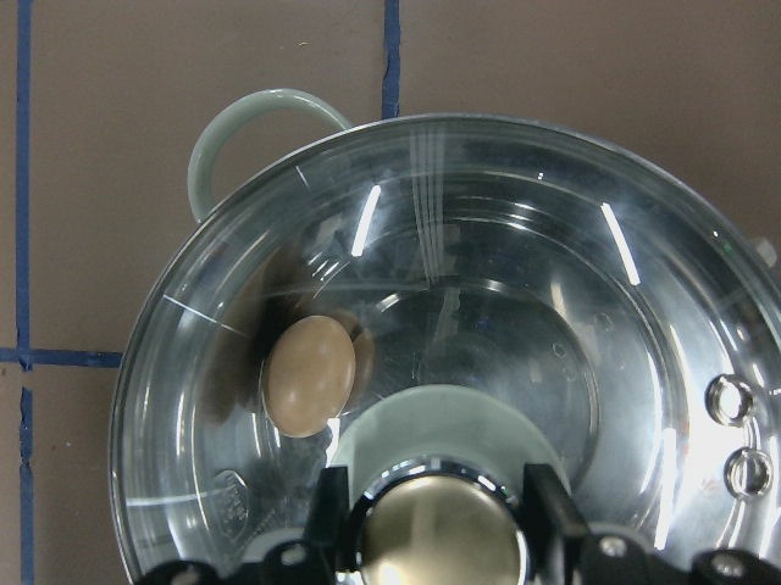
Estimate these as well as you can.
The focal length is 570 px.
Q1. Discarding the one that sits lower in the picture, which of the lid or the egg at column 310, row 366 is kept?
A1. the lid

Q2. Taking the top-left corner as the origin, which would have the minimum y pixel coordinate, the egg at column 310, row 366 or the lid?
A2. the lid

